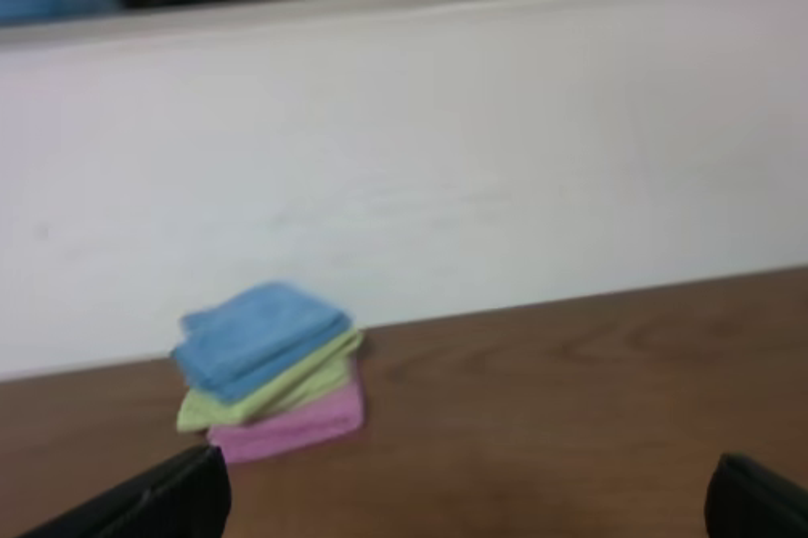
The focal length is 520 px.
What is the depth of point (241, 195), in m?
0.635
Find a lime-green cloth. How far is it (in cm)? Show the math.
Pixel: (318, 374)
Edge pixels: (176, 422), (348, 359)
Span in the image = sqrt((348 - 176)**2 + (422 - 359)**2) = 183 px
Physical span ~ 18.3 cm
Distance from the camera = focal length * physical span / span in the image = 520 * 18.3 / 183 = 52.0 cm
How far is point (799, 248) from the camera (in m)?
0.754
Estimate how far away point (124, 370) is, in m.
0.670
